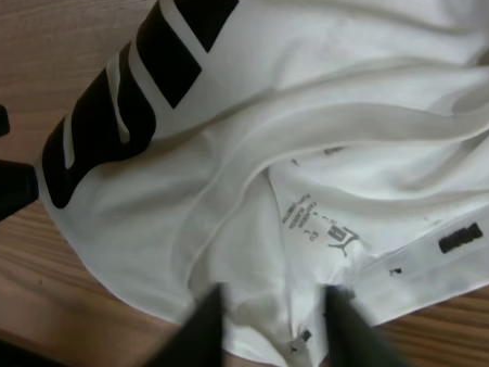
On the wrist cam picture, the white fabric at (409, 118) is away from where the fingers aim, vertically, by 0.043m up.
The sideways correction needed to align the end effector with the white fabric at (409, 118) is 0.037m right.
Only counting the approach direction, the white fabric at (409, 118) is forward of the fingertip plane by 0.027m.
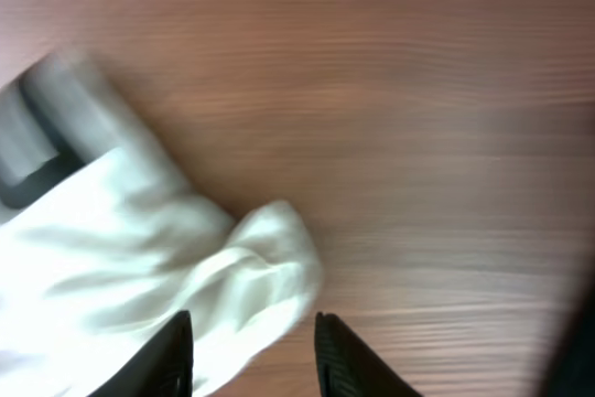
The sideways correction needed to align the end effector with the white fabric at (117, 254) is 0.063m left.
Only counting the approach direction, the white fabric at (117, 254) is forward of the fingertip plane by 0.058m.
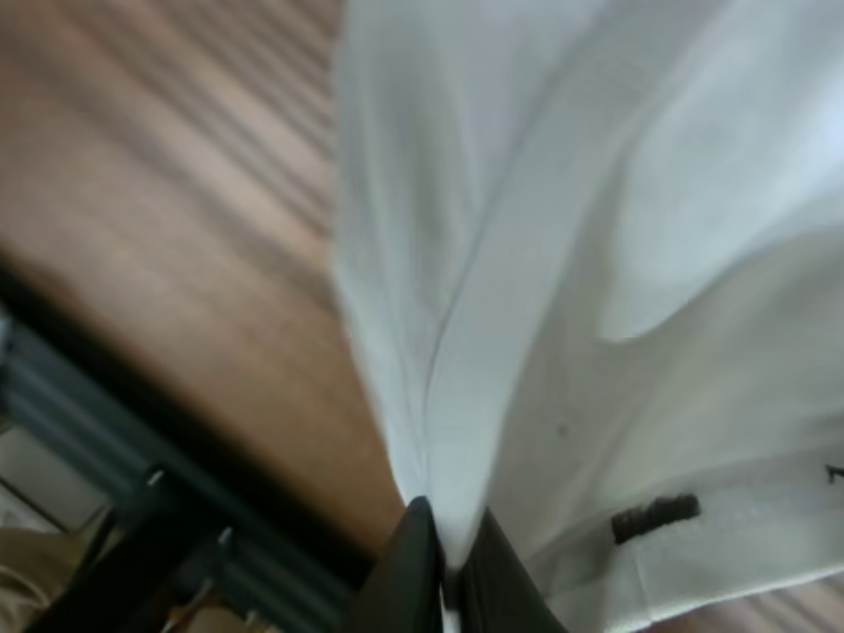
The sideways correction needed to align the end effector with the white fabric at (683, 220) is 0.059m right.
Only counting the approach direction, the white fabric at (683, 220) is forward of the fingertip plane by 0.074m.
